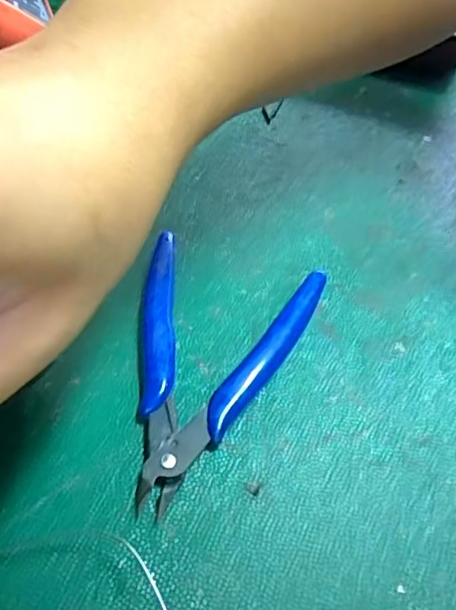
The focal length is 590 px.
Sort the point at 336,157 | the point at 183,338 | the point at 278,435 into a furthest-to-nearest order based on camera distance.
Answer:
the point at 336,157 > the point at 183,338 > the point at 278,435

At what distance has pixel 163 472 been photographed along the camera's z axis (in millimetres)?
207

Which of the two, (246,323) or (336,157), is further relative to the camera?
(336,157)

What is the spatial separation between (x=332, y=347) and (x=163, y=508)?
96 mm

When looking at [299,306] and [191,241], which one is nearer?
[299,306]

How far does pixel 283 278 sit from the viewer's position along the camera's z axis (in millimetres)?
276

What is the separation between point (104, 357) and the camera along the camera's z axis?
0.799ft

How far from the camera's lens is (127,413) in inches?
9.04

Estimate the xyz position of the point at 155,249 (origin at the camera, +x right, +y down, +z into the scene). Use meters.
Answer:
(-0.033, -0.025, 0.267)

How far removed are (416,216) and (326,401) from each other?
0.122m

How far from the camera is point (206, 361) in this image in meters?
0.246

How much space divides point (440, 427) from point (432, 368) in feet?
0.086

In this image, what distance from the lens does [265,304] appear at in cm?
26.7

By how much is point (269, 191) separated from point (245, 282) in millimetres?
64

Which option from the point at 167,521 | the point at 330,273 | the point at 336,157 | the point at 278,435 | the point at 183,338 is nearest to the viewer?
the point at 167,521

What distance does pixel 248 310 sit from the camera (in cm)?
26.5

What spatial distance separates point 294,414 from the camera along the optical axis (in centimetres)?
23.4

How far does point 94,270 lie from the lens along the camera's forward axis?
135 millimetres

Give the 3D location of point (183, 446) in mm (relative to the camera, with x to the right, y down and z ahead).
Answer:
(-16, 51, 215)

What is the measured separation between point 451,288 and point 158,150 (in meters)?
0.183

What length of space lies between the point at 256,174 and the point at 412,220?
0.084 meters

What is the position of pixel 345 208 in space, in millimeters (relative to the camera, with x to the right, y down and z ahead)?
(61, -50, 309)

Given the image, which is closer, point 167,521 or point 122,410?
point 167,521
